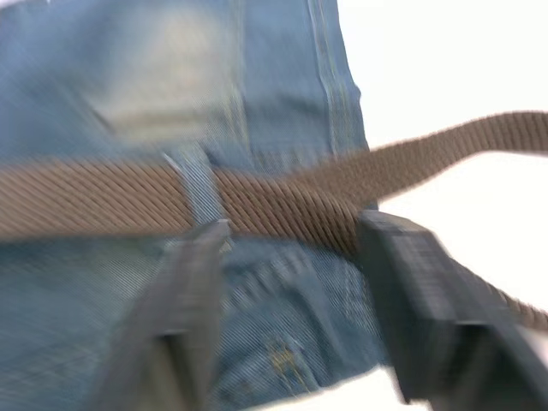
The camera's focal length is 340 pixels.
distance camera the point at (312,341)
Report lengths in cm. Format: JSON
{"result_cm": 11.0}

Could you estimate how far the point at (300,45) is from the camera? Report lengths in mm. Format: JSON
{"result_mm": 202}

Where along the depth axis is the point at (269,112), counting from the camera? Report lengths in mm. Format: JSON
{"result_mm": 158}

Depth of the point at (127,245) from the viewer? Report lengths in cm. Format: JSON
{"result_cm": 12.9}

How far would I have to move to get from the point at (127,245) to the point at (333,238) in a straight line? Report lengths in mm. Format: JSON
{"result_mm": 79}

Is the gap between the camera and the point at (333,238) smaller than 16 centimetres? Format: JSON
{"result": true}

